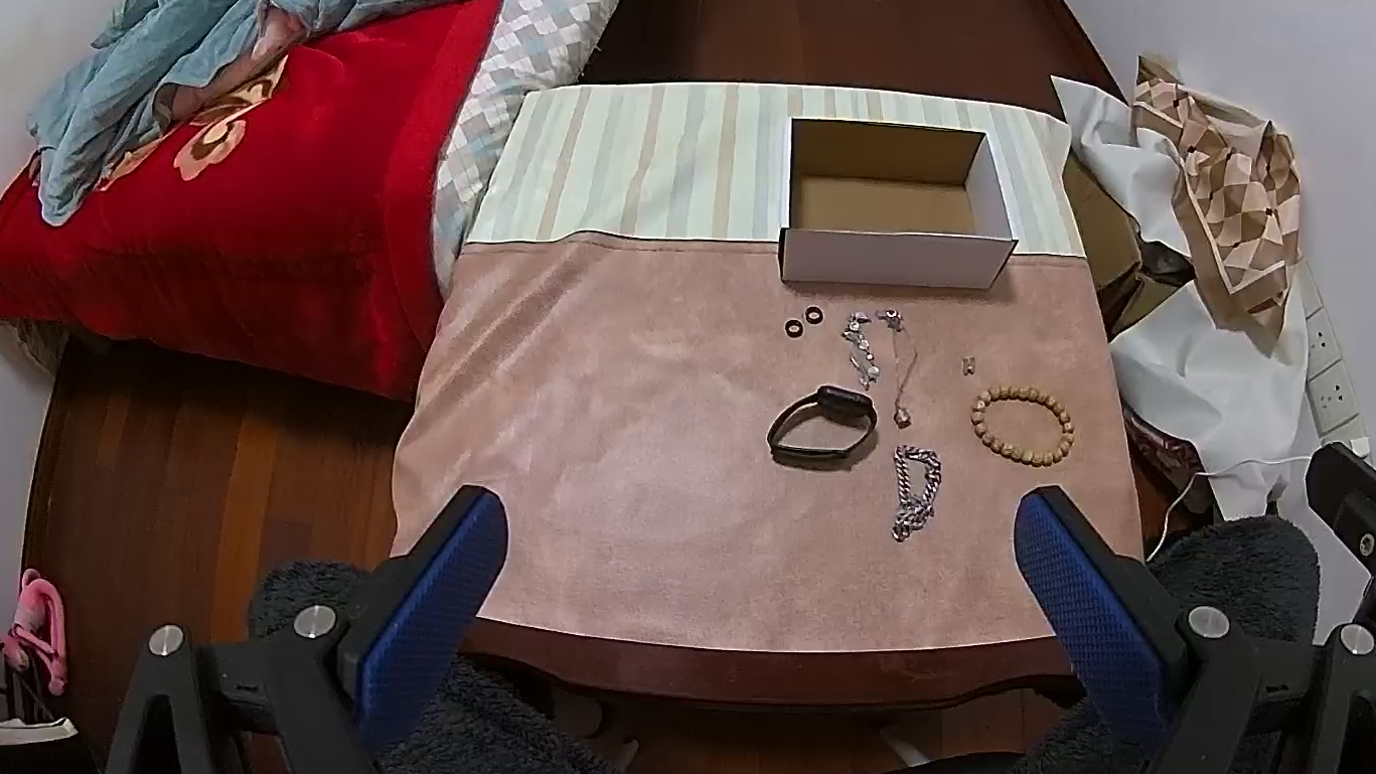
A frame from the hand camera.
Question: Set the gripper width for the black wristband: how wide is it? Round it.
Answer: about 5 centimeters

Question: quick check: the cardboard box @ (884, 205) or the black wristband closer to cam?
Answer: the black wristband

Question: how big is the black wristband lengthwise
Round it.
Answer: about 8 centimeters

